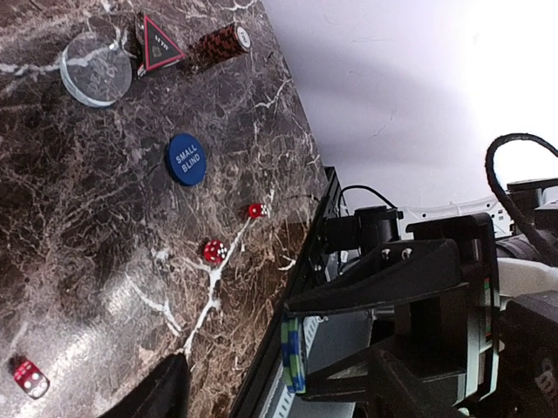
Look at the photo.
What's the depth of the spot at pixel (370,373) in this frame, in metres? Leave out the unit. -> 0.079
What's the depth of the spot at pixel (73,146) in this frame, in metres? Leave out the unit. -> 0.164
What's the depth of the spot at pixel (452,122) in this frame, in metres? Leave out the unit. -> 0.549
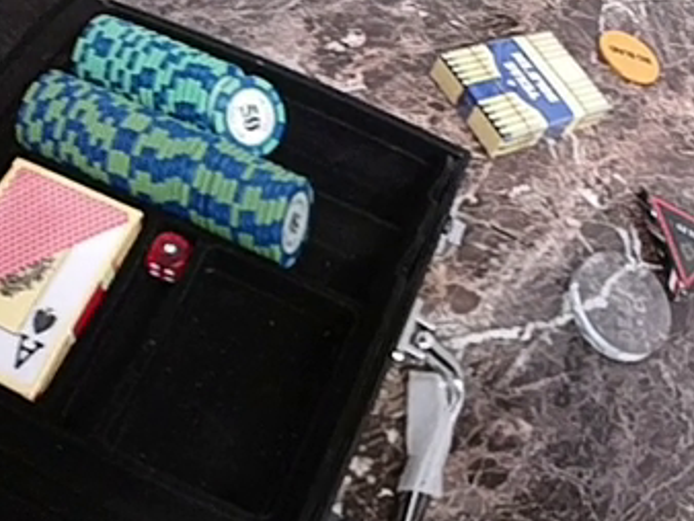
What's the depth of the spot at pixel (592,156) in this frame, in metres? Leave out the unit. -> 0.405
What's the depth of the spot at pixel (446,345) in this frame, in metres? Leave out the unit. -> 0.320
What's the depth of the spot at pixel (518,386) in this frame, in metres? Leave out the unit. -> 0.320
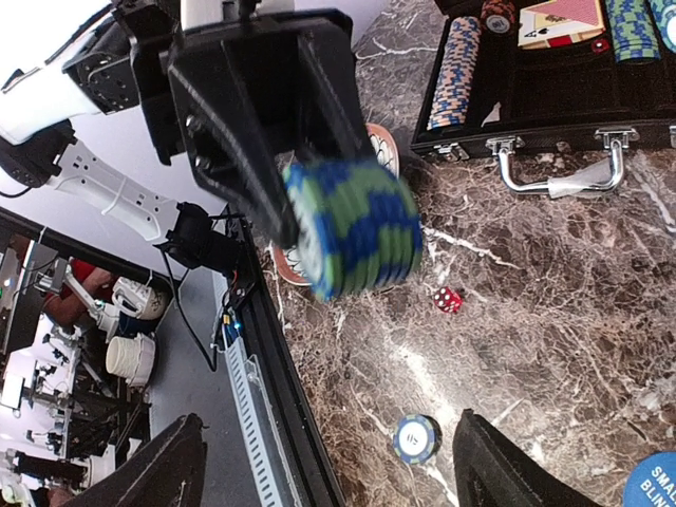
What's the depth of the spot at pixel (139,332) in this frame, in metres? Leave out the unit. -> 0.852
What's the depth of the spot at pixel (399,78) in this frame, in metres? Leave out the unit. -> 0.456
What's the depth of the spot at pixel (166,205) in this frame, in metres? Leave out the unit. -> 0.487
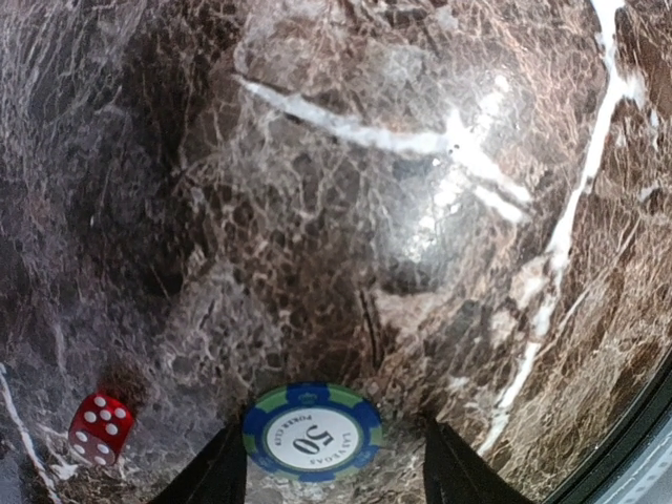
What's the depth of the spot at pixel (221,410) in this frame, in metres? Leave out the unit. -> 0.090
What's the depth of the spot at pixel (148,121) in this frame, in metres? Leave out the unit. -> 0.067
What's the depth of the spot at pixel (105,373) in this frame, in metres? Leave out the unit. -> 0.085
